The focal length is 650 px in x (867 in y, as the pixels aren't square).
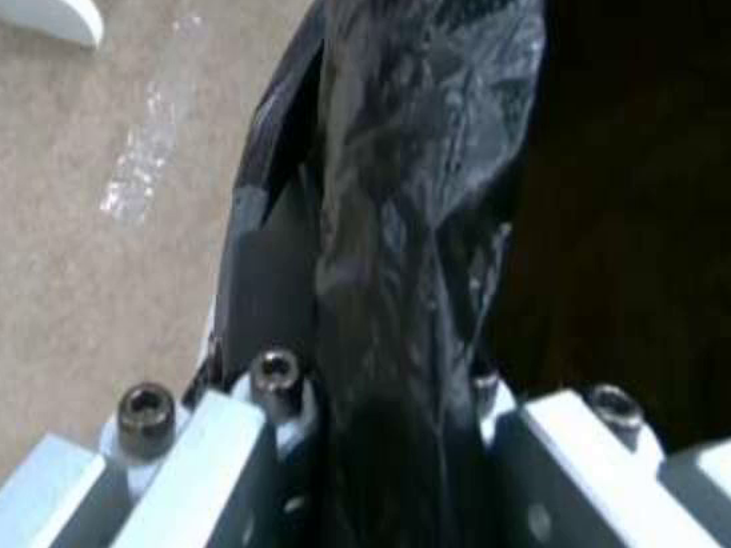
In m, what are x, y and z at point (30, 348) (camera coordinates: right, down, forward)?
(-0.296, 0.051, 0.542)

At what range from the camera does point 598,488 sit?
0.256ft

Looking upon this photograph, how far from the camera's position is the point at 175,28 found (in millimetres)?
756

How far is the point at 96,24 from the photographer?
2.291 feet

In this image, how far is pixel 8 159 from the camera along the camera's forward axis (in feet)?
2.022

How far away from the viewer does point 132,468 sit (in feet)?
0.282

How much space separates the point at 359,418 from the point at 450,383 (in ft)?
0.043

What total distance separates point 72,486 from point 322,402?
38 mm

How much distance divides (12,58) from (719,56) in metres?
0.694

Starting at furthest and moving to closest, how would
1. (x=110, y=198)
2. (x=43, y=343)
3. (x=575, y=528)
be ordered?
1. (x=110, y=198)
2. (x=43, y=343)
3. (x=575, y=528)

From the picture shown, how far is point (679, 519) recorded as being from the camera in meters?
0.075

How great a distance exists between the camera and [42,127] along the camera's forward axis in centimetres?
64.3

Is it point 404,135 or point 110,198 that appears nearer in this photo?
point 404,135

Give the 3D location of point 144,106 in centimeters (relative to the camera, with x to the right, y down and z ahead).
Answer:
(-24.6, -14.0, 69.4)

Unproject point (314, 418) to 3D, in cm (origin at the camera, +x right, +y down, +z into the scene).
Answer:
(-0.8, 1.6, 9.8)

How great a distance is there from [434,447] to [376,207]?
0.083ft

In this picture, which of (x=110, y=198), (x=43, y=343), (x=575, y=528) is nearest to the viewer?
(x=575, y=528)

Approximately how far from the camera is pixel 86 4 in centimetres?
68.6

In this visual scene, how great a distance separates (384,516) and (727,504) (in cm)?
3.9

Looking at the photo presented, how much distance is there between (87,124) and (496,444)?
663 millimetres

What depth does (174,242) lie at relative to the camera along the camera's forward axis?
2.074 ft

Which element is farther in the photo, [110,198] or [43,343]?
[110,198]

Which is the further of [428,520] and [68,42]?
[68,42]
